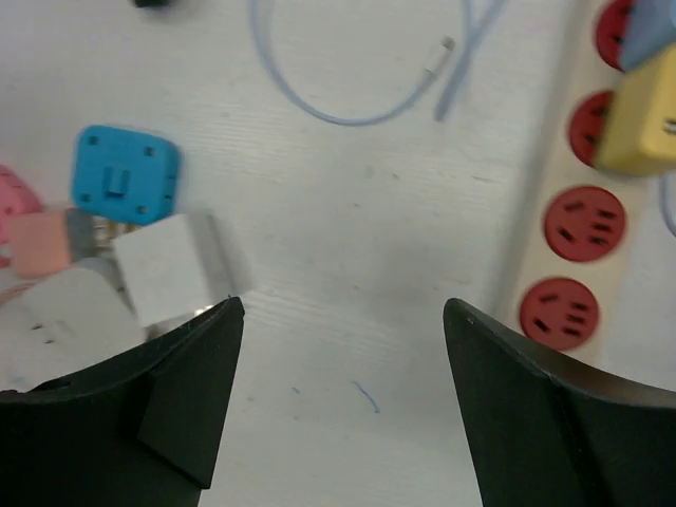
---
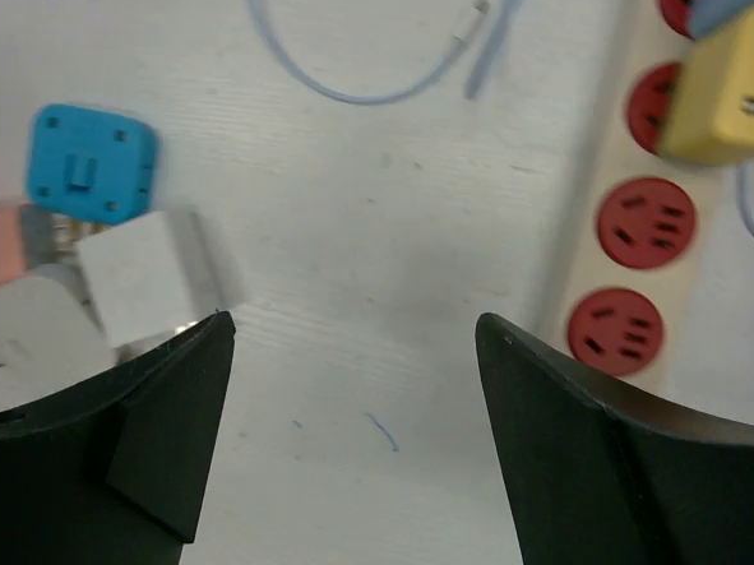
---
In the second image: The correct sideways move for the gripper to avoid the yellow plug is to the left.
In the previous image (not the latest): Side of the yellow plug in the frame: right.
